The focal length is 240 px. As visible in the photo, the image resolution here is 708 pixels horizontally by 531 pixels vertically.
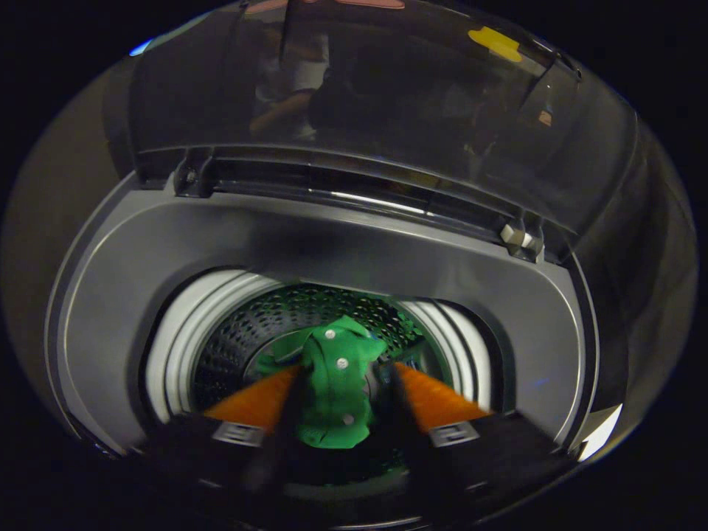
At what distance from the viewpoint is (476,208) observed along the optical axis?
14.2 centimetres

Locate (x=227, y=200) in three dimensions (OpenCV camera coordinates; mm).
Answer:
(-71, -42, 118)

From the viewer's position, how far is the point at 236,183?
137mm

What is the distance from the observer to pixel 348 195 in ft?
0.467

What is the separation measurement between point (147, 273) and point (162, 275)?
0.045 feet

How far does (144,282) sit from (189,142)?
0.390ft

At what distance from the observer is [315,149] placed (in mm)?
121

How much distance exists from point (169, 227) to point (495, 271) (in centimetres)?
22.3

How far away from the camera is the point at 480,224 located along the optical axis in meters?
0.150

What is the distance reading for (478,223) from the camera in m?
0.149

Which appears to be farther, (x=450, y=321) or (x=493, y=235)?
(x=450, y=321)

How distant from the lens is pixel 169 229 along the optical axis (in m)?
0.126

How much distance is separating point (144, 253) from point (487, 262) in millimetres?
237

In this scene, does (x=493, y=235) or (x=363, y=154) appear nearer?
(x=363, y=154)

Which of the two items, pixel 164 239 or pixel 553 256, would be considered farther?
pixel 553 256

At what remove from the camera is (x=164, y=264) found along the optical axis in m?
0.137

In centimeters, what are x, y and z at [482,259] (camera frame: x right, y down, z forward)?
(8.2, -0.5, 13.9)

